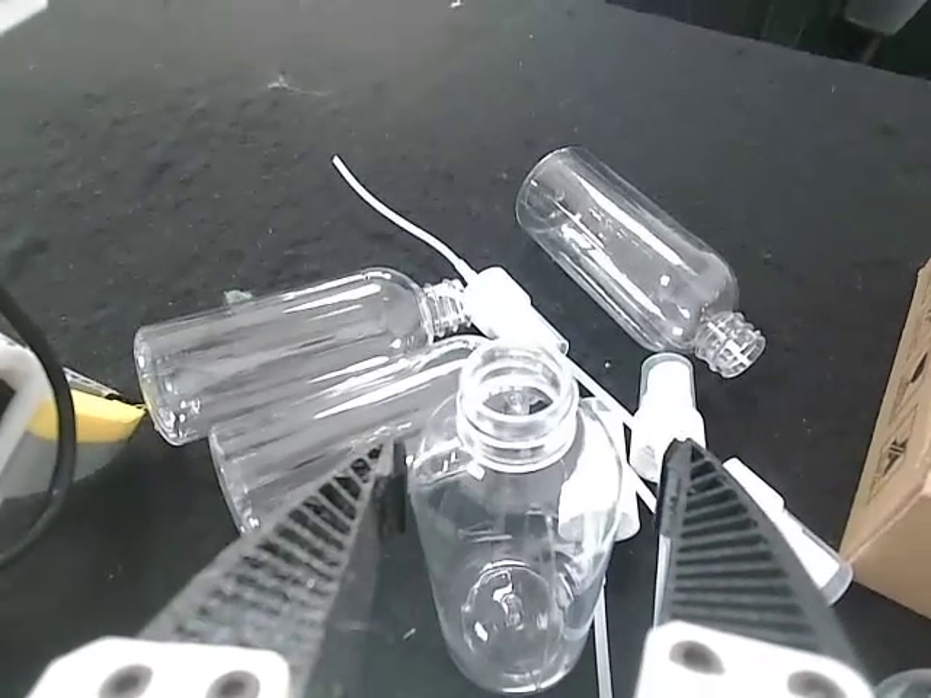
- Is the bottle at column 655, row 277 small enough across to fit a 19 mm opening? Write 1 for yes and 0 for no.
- 0
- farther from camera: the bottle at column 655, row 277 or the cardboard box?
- The bottle.
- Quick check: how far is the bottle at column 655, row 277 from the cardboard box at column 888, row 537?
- Approx. 104 mm.
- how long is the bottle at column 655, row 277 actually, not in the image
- Approx. 110 mm.
